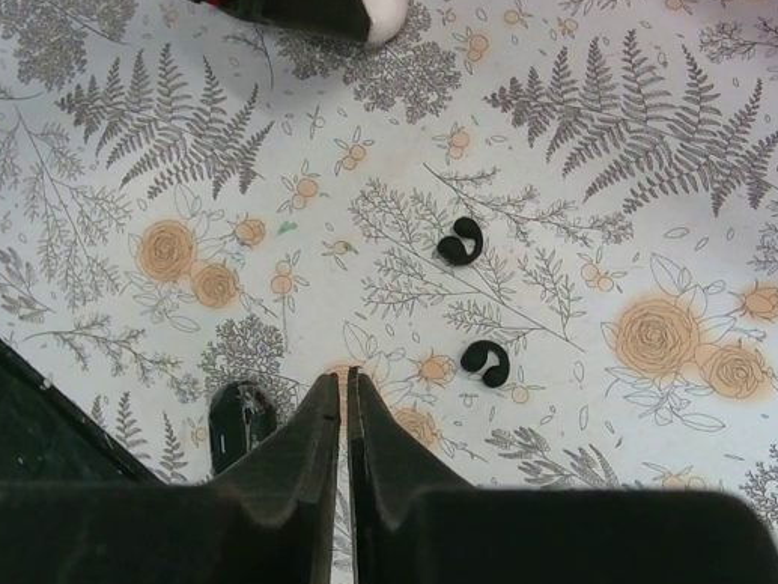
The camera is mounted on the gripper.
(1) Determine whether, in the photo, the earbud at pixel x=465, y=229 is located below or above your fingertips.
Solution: In the photo, the earbud at pixel x=465, y=229 is above the fingertips.
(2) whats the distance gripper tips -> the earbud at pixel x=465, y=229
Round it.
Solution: Close to 20 centimetres.
